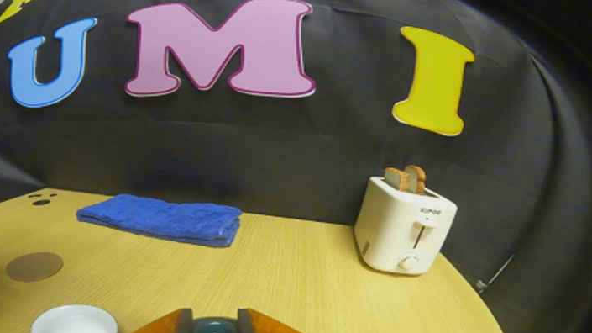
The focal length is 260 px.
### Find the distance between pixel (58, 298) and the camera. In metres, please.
0.158 m

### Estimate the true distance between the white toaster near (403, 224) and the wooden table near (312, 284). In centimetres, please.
18.3 cm

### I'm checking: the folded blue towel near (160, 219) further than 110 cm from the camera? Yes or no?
No

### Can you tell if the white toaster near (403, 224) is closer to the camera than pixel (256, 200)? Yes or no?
Yes

